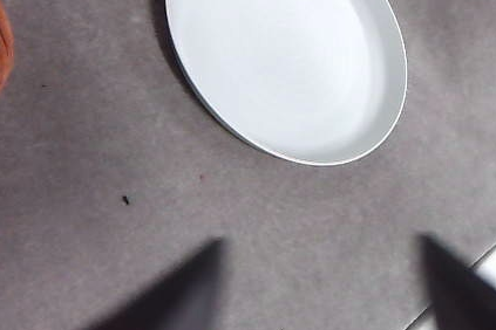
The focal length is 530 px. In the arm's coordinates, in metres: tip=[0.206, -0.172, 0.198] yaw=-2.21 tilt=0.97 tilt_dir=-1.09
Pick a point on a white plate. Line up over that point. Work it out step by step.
White plate: pixel (285, 34)
Spot straight below the gripper: (130, 328)
Offset right in the picture ≈ 0.069 m
Offset up in the picture ≈ 0.191 m
Picture right, in the arm's axes = (cos(yaw), sin(yaw)) = (cos(-2.21), sin(-2.21)) = (-0.597, -0.803)
Picture up, in the arm's axes = (-sin(yaw), cos(yaw)) = (0.803, -0.597)
Move = offset right * picture right + offset up * picture up = 0.069 * (-0.597, -0.803) + 0.191 * (0.803, -0.597) = (0.112, -0.169) m
Target = tip + move = (0.206, -0.172) + (0.112, -0.169) = (0.318, -0.341) m
Length of the move = sqrt(0.112^2 + (-0.169)^2) = 0.203 m
Lined up to begin with (within 0.02 m)? 0.203 >= 0.02, so no
